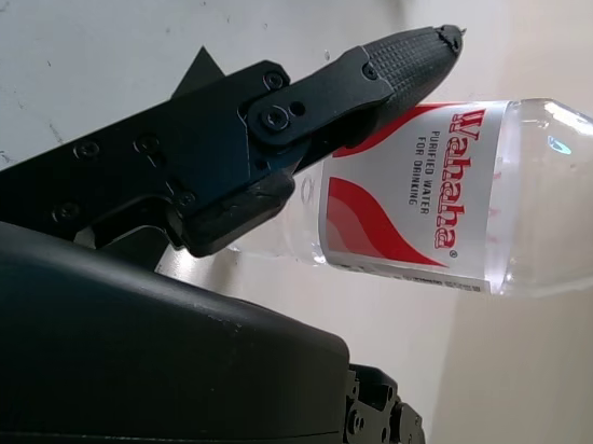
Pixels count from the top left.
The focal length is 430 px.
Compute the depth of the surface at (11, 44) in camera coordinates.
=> The camera sees the surface at (11, 44) at a depth of 4.4 in.
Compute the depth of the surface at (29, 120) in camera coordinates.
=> The camera sees the surface at (29, 120) at a depth of 4.6 in.
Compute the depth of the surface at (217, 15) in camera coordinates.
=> The camera sees the surface at (217, 15) at a depth of 6.7 in.
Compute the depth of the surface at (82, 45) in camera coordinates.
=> The camera sees the surface at (82, 45) at a depth of 5.0 in.
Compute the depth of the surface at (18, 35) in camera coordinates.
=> The camera sees the surface at (18, 35) at a depth of 4.5 in.
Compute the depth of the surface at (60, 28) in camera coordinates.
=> The camera sees the surface at (60, 28) at a depth of 4.8 in.
